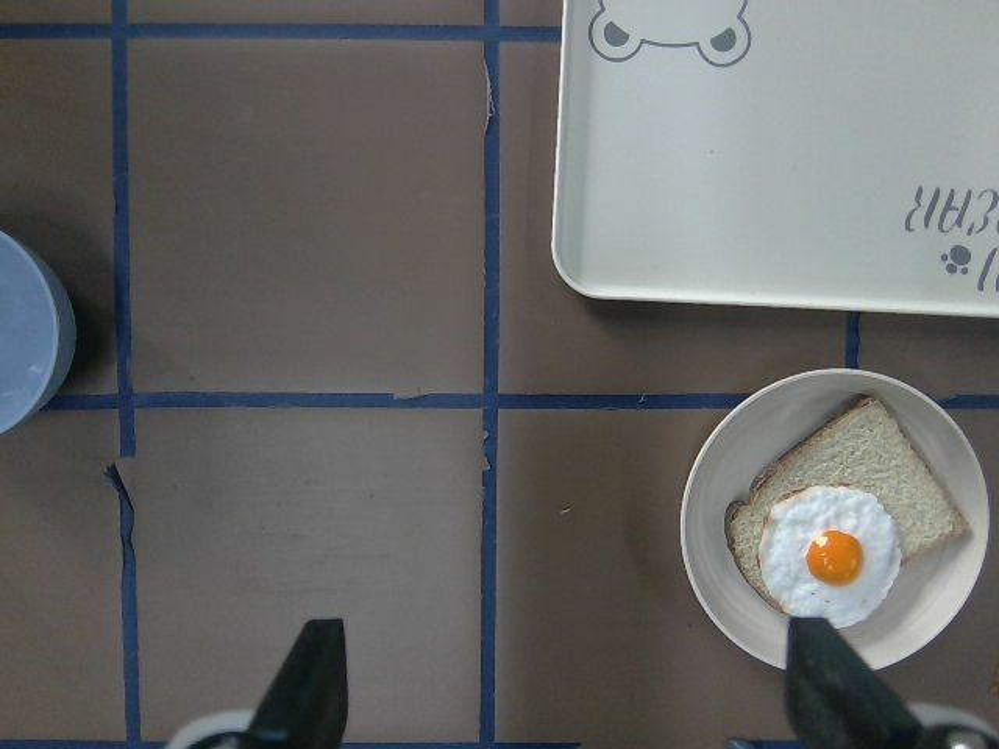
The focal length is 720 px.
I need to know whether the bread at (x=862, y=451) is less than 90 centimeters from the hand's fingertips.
yep
